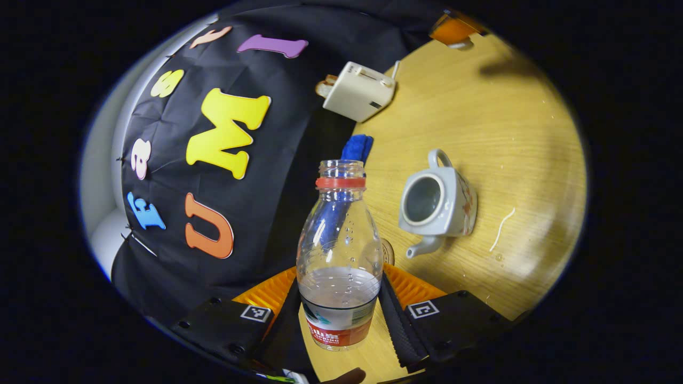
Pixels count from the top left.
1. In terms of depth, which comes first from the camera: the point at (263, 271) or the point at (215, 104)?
The point at (215, 104).
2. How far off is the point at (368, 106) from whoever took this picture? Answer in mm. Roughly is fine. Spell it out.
Four hundred two millimetres.
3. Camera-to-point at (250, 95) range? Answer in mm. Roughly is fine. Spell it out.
Four hundred forty-two millimetres.
